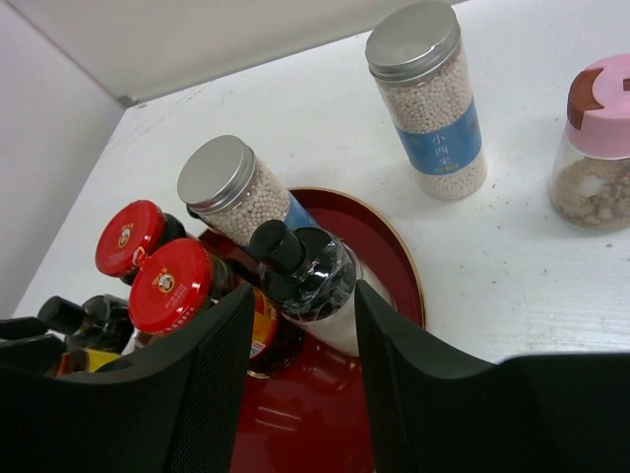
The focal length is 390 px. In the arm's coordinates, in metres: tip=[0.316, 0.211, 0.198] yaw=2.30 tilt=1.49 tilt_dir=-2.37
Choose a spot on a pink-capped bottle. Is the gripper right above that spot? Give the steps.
Pink-capped bottle: pixel (592, 171)
Spot straight below the gripper: (426, 388)
Offset right in the picture ≈ 0.138 m
Offset up in the picture ≈ 0.097 m
Picture right, in the arm's axes = (cos(yaw), sin(yaw)) = (cos(2.30), sin(2.30)) = (-0.666, 0.746)
Picture up, in the arm's axes = (-sin(yaw), cos(yaw)) = (-0.746, -0.666)
Move = offset right × picture right + offset up × picture up = 0.138 × (-0.666, 0.746) + 0.097 × (-0.746, -0.666) = (-0.164, 0.038) m
New position = tip + move = (0.316, 0.211) + (-0.164, 0.038) = (0.152, 0.249) m
Distance to move = √((-0.164)² + 0.038²) = 0.168 m
Lined up (within 0.02 m)? 0.168 ≥ 0.02, so no
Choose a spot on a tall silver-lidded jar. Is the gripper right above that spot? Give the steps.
Tall silver-lidded jar: pixel (414, 51)
Spot straight below the gripper: (426, 388)
Offset right in the picture ≈ 0.062 m (as if seen from straight overhead; perspective puts the point's pixel left of the landing spot)
Offset up in the picture ≈ 0.151 m
Picture right, in the arm's axes = (cos(yaw), sin(yaw)) = (cos(2.30), sin(2.30)) = (-0.666, 0.746)
Picture up, in the arm's axes = (-sin(yaw), cos(yaw)) = (-0.746, -0.666)
Move = offset right × picture right + offset up × picture up = 0.062 × (-0.666, 0.746) + 0.151 × (-0.746, -0.666) = (-0.154, -0.054) m
New position = tip + move = (0.316, 0.211) + (-0.154, -0.054) = (0.162, 0.157) m
Distance to move = √((-0.154)² + (-0.054)²) = 0.163 m
Lined up (within 0.02 m)? 0.163 ≥ 0.02, so no
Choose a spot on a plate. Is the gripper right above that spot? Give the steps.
Plate: pixel (302, 424)
Spot straight below the gripper: (426, 388)
Offset right in the picture ≈ -0.100 m
Offset up in the picture ≈ -0.015 m
Picture right, in the arm's axes = (cos(yaw), sin(yaw)) = (cos(2.30), sin(2.30)) = (-0.666, 0.746)
Picture up, in the arm's axes = (-sin(yaw), cos(yaw)) = (-0.746, -0.666)
Move = offset right × picture right + offset up × picture up = -0.100 × (-0.666, 0.746) + (-0.015) × (-0.746, -0.666) = (0.078, -0.065) m
New position = tip + move = (0.316, 0.211) + (0.078, -0.065) = (0.394, 0.146) m
Distance to move = √(0.078² + (-0.065)²) = 0.102 m
Lined up (within 0.02 m)? 0.102 ≥ 0.02, so no
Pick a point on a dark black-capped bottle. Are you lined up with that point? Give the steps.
Dark black-capped bottle: pixel (99, 324)
Spot straight below the gripper: (426, 388)
Offset right in the picture ≈ -0.218 m
Offset up in the picture ≈ 0.050 m
Picture right, in the arm's axes = (cos(yaw), sin(yaw)) = (cos(2.30), sin(2.30)) = (-0.666, 0.746)
Picture up, in the arm's axes = (-sin(yaw), cos(yaw)) = (-0.746, -0.666)
Move = offset right × picture right + offset up × picture up = -0.218 × (-0.666, 0.746) + 0.050 × (-0.746, -0.666) = (0.108, -0.196) m
New position = tip + move = (0.316, 0.211) + (0.108, -0.196) = (0.424, 0.015) m
Distance to move = √(0.108² + (-0.196)²) = 0.224 m
Lined up (within 0.02 m)? 0.224 ≥ 0.02, so no
